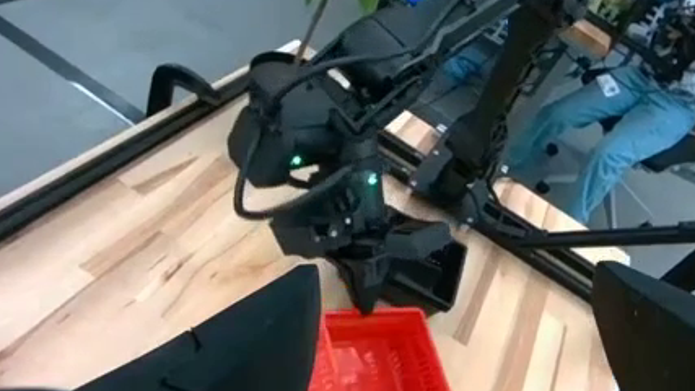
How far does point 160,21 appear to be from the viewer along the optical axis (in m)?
2.463

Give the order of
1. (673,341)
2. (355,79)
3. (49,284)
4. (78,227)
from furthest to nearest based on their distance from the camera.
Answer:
(78,227), (49,284), (355,79), (673,341)

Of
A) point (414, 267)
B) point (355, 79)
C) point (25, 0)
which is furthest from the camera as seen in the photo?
point (25, 0)

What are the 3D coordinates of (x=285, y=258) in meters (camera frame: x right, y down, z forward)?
(-0.077, 0.081, 0.691)

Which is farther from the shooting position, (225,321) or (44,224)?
(44,224)

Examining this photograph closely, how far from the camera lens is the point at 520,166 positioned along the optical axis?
271.4cm

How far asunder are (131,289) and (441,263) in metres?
0.389

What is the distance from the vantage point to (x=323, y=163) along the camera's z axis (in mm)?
453

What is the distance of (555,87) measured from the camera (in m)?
2.544

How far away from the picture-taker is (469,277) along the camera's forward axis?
779mm

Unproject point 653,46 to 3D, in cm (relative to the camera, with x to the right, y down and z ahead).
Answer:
(120.5, -58.9, 194.9)

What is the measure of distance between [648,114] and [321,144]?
2273mm

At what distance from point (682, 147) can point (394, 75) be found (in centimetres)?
245.0

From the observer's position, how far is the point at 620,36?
6.408ft

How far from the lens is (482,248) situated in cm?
83.6

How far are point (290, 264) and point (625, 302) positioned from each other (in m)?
0.613

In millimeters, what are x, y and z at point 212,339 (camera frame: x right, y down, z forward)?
(-18, 20, 74)

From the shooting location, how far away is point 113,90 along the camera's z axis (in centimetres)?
206.6

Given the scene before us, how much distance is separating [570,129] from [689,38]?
2.502ft

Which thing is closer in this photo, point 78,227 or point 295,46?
point 78,227

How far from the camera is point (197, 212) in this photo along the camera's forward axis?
2.271 ft

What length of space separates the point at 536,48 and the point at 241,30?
7.519 ft

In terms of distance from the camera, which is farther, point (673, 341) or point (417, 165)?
point (417, 165)
